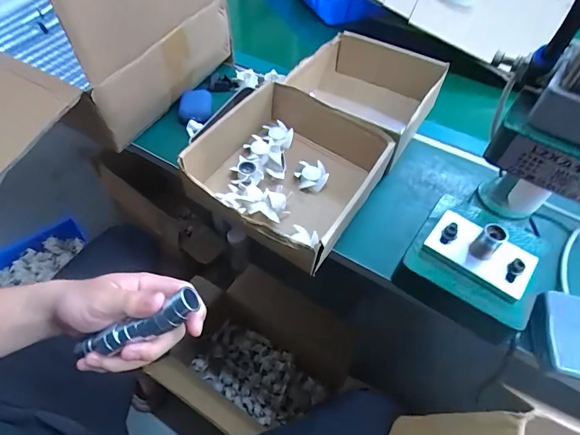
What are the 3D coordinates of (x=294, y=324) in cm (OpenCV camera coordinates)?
(1.0, 28.9, 102.0)

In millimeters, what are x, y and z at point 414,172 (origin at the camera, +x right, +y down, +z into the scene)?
(183, -66, 567)

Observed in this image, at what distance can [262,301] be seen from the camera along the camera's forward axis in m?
1.035

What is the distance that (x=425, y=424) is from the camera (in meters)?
0.451

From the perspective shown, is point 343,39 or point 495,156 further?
point 343,39

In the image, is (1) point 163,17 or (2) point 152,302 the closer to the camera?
(2) point 152,302

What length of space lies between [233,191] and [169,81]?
216mm

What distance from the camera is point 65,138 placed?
58.58 inches

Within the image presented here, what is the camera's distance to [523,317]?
0.375 m

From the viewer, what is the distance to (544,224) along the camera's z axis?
1.693 ft

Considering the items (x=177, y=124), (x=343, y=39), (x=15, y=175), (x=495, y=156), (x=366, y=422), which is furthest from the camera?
(x=15, y=175)

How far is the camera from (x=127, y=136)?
522 millimetres

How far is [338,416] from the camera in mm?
505

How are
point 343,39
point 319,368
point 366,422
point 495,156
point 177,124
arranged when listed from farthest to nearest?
1. point 319,368
2. point 343,39
3. point 177,124
4. point 366,422
5. point 495,156

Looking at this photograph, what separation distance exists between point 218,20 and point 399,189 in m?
0.378

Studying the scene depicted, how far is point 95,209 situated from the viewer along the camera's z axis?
145.3 centimetres

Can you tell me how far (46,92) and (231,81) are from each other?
28.1 cm

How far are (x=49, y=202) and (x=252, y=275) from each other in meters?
0.891

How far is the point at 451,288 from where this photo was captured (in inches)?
15.53

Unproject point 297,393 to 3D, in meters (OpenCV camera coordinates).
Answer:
(0.020, 0.458, 0.991)

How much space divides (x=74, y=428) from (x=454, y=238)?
468 millimetres

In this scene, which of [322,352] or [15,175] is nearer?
[322,352]

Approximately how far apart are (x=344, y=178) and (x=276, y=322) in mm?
626
